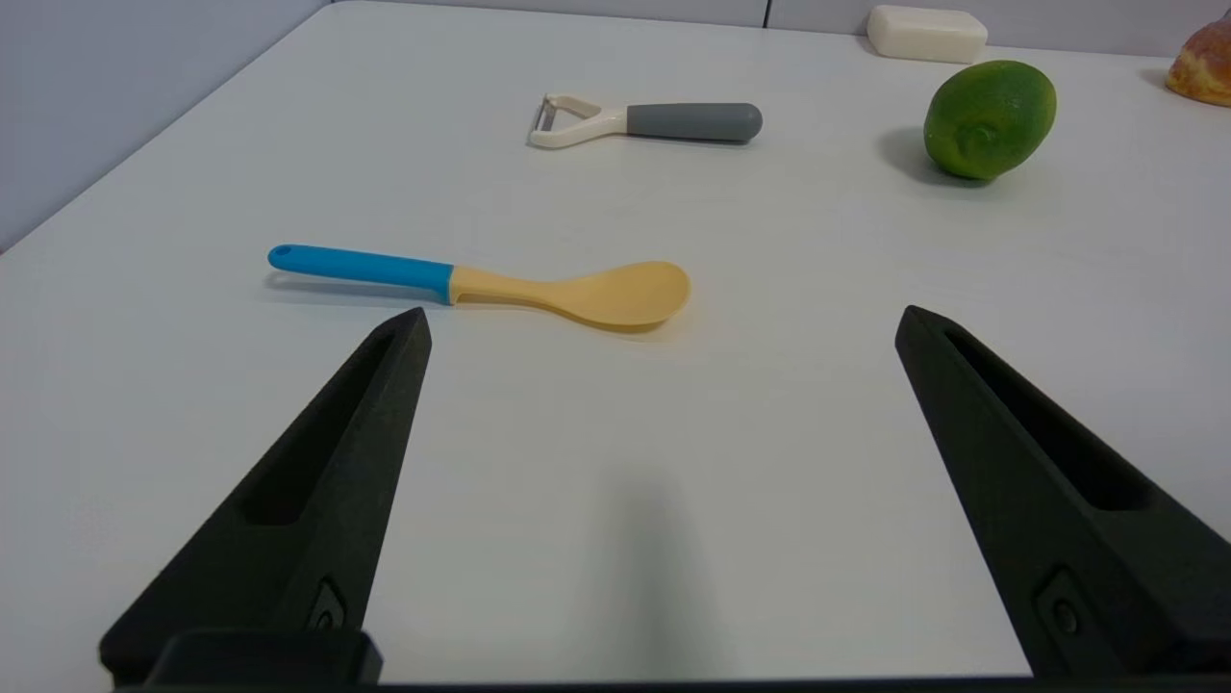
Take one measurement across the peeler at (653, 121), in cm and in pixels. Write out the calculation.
Physical size ~ 14.4 cm
Endpoints: (534, 121), (762, 121)
Size in the image = 762 - 534 = 228 px
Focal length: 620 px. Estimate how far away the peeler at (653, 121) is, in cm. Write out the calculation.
Depth = focal length * physical size / size in the image = 620 * 14.4 / 228 = 39.2 cm
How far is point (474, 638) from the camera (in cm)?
17.3
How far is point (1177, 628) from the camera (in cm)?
6.3
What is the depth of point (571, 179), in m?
0.354
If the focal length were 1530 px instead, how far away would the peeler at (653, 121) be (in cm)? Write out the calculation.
Depth = focal length * physical size / size in the image = 1530 * 14.4 / 228 = 96.6 cm
